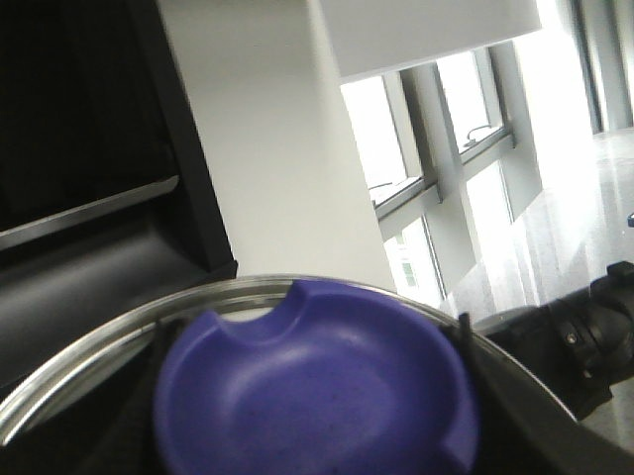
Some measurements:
Input: Can you tell if the spot at (233, 197) is more than 140 centimeters away from the camera? Return JSON.
Output: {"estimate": false}
Input: Can you tell if the purple-blue lid knob near (317, 386) is more than 5 centimeters away from the camera? Return JSON.
Output: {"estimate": true}
Input: Can you tell if the spot at (53, 44) is more than 100 centimeters away from the camera? Return JSON.
Output: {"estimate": false}
Input: Can you tell if the spot at (289, 231) is more than 30 centimeters away from the camera? Return JSON.
Output: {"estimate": true}
Input: Can you tell if the spot at (311, 352) is more than 7 centimeters away from the camera? Return JSON.
Output: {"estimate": true}
Input: Can you tell if the spot at (532, 265) is more than 140 centimeters away from the camera? Return JSON.
Output: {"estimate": false}
